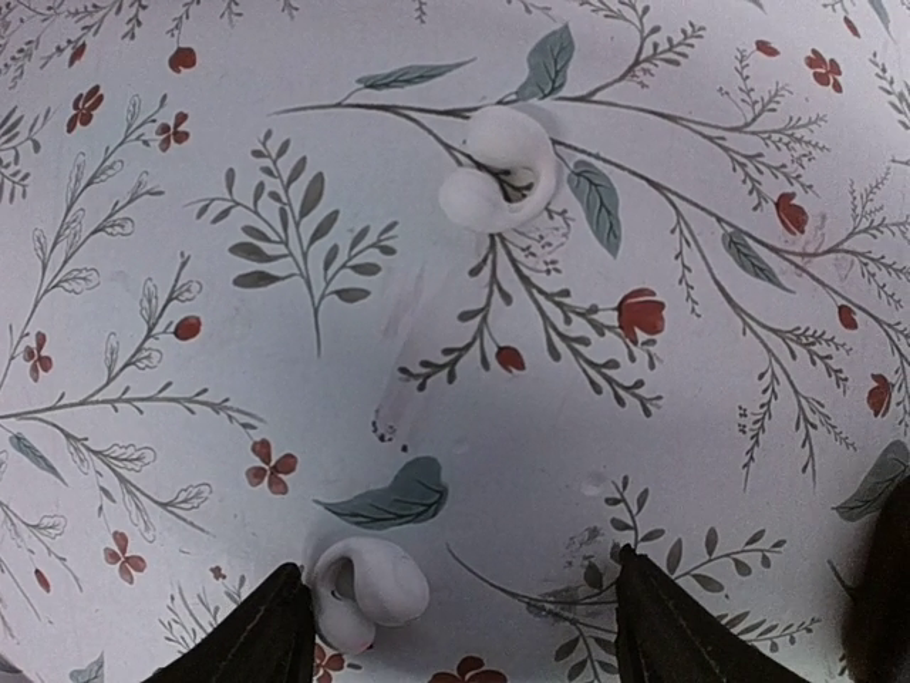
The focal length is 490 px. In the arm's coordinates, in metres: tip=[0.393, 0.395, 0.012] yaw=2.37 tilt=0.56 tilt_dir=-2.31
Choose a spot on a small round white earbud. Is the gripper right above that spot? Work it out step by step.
Small round white earbud: pixel (390, 591)
Spot straight below the gripper: (463, 582)
Gap right in the image ≈ -0.014 m
Gap up in the image ≈ 0.002 m
Image right, in the arm's axes = (cos(yaw), sin(yaw)) = (cos(2.37), sin(2.37)) = (-0.717, 0.697)
Image up, in the arm's axes = (-sin(yaw), cos(yaw)) = (-0.697, -0.717)
Move = gap right × image right + gap up × image up = -0.014 × (-0.717, 0.697) + 0.002 × (-0.697, -0.717) = (0.009, -0.011) m
Target = tip + move = (0.393, 0.395) + (0.009, -0.011) = (0.402, 0.384) m
Distance to move = √(0.009² + (-0.011)²) = 0.014 m
Lined up (within 0.02 m)? 0.014 < 0.02, so yes
